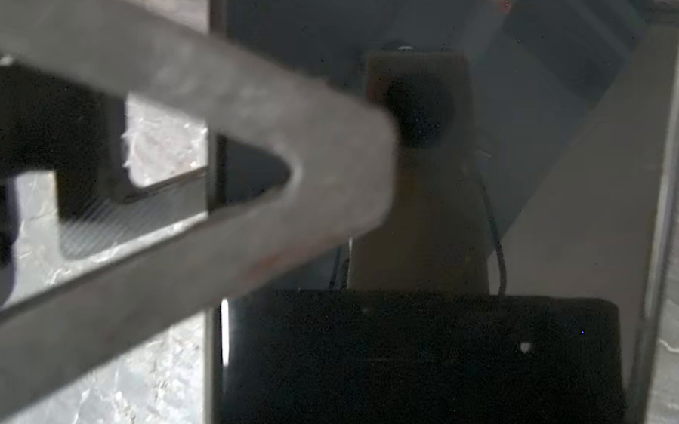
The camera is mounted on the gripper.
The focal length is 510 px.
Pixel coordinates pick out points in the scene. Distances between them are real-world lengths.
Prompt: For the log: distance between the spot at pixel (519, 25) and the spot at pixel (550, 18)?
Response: 0.5 centimetres.

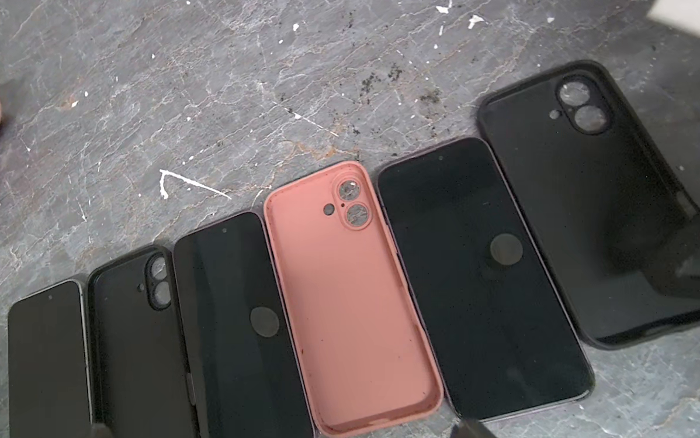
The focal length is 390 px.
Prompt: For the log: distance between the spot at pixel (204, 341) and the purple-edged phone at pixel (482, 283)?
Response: 17.8 centimetres.

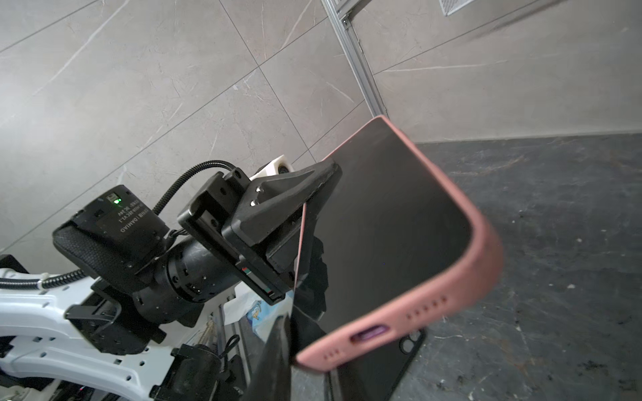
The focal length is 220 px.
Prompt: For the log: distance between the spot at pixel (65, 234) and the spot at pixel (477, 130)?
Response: 74.3 centimetres.

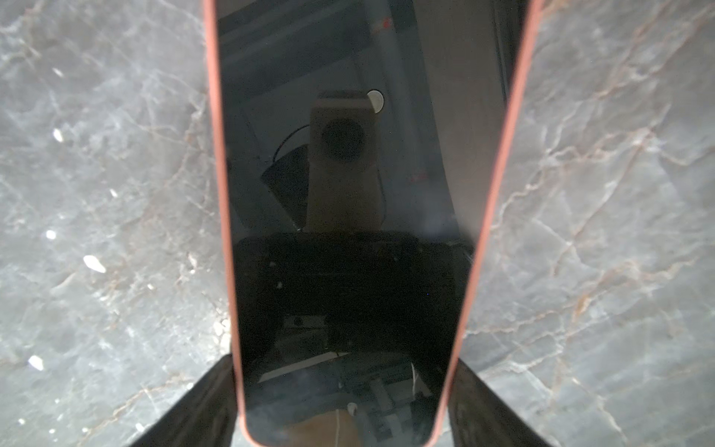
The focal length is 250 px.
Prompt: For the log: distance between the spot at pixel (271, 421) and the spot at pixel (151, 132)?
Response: 10.0 centimetres.

